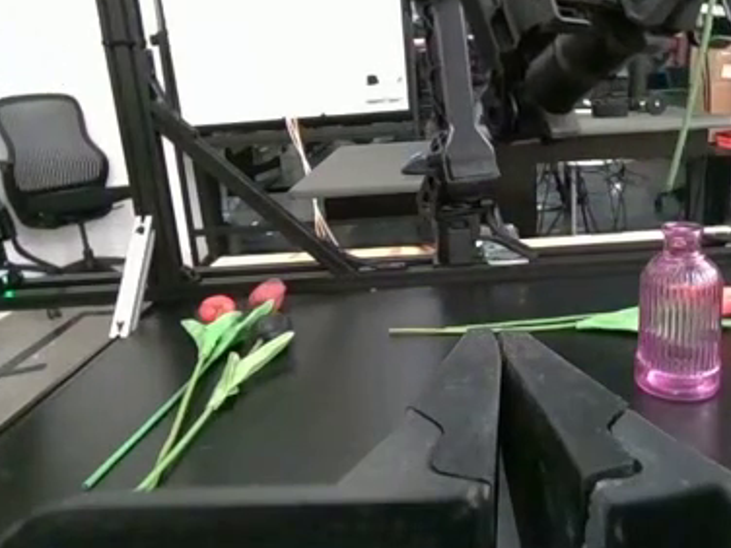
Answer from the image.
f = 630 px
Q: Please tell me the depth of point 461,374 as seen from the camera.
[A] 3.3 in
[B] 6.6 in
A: [A]
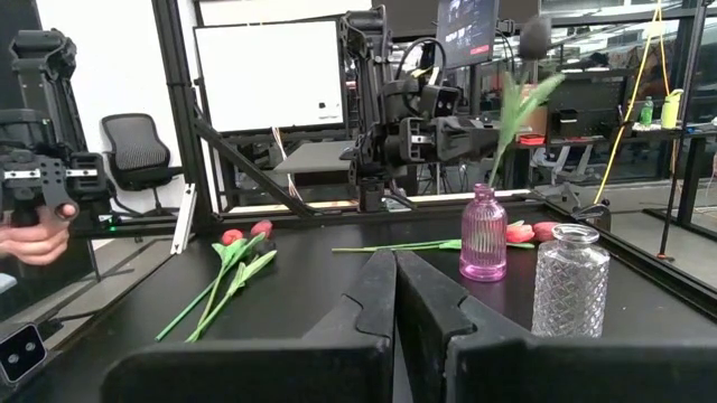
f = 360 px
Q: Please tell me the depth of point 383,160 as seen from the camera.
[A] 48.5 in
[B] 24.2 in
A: [B]
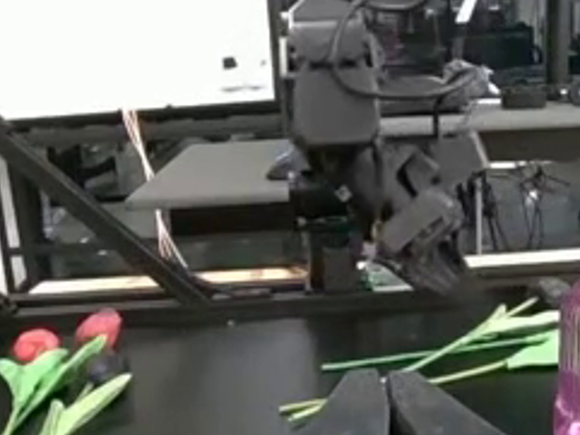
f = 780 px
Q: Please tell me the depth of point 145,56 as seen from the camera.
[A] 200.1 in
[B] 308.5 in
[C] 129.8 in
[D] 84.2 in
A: [C]
